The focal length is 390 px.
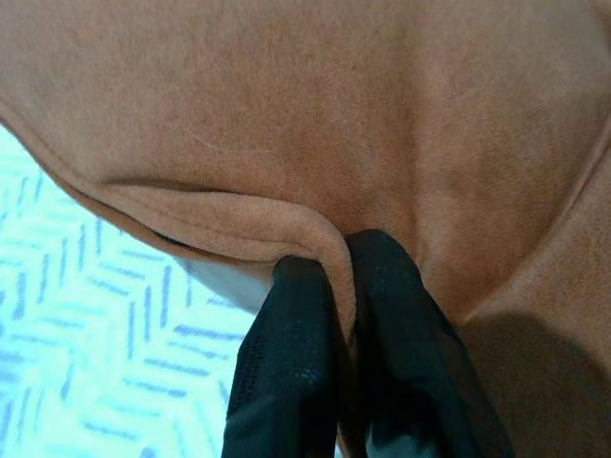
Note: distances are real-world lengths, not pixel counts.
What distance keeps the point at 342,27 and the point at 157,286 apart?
8.14 inches

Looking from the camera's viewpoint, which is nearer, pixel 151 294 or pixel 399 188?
pixel 399 188

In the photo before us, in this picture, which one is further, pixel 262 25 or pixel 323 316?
pixel 262 25

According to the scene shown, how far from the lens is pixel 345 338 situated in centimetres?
7.4

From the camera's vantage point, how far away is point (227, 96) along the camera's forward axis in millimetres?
95

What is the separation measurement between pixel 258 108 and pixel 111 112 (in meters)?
0.039

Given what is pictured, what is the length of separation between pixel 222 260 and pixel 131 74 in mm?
53

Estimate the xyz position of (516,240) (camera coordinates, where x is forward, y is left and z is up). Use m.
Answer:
(0.097, -0.052, -0.003)

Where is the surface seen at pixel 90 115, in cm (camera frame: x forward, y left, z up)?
(10.3, 5.8, 3.0)

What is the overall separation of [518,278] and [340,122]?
0.193 ft

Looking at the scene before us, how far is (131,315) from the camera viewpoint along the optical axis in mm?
245

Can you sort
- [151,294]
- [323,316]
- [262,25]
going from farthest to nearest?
1. [151,294]
2. [262,25]
3. [323,316]

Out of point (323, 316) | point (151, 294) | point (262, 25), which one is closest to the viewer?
point (323, 316)

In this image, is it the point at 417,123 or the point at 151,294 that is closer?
the point at 417,123

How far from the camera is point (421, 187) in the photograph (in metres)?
0.099

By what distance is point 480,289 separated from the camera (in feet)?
0.317

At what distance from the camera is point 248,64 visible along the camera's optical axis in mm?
94

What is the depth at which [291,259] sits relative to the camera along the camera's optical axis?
8.0 cm

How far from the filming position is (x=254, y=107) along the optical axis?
95 millimetres

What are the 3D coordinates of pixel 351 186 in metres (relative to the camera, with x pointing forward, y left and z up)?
(0.096, -0.011, 0.010)

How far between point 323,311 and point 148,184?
0.059 metres

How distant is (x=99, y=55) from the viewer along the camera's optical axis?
0.100 m

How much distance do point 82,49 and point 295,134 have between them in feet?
0.204
